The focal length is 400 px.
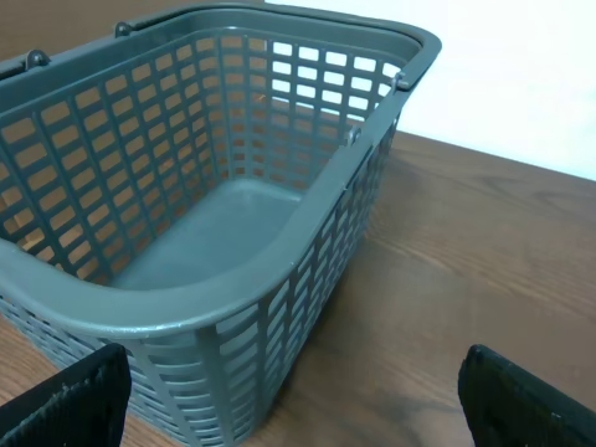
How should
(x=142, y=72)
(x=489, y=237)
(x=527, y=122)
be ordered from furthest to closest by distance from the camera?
(x=527, y=122), (x=489, y=237), (x=142, y=72)

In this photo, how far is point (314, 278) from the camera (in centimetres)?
31.2

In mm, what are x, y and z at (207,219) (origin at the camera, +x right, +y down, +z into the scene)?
(-129, -6, 576)

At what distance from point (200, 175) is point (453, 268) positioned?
14.64 inches

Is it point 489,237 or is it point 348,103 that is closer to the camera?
point 348,103

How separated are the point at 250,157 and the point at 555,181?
1.707 feet

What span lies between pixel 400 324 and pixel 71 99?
41.0cm

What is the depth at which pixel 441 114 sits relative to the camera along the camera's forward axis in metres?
0.772

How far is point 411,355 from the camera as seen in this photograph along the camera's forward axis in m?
0.437

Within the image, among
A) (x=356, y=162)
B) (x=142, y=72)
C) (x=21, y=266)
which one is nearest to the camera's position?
(x=21, y=266)

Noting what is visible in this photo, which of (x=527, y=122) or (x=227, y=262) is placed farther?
(x=527, y=122)

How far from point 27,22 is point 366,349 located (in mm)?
524

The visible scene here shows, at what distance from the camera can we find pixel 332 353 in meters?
0.437

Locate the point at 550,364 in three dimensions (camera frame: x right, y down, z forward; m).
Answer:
(0.271, 0.152, 0.433)

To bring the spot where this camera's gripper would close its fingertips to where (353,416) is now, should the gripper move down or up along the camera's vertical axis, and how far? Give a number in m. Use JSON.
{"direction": "down", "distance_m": 0.152}

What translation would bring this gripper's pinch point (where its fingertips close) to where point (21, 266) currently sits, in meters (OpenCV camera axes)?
(-0.108, -0.017, 0.062)

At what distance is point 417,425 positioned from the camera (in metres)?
0.382

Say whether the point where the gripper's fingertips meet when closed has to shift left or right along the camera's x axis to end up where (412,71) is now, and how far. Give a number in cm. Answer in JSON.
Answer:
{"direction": "right", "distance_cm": 9.5}

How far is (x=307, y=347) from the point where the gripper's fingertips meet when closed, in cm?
36.1

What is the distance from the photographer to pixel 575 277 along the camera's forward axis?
52.7 cm

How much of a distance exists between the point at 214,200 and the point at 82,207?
22.4cm

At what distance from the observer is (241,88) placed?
54.5 centimetres

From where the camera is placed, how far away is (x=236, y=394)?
25.8 cm

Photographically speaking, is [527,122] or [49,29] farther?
[527,122]

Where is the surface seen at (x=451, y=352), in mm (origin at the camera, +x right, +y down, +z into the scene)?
(168, 141, 442)

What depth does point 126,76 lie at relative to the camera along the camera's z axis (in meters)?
0.411

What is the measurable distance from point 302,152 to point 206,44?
0.614 feet
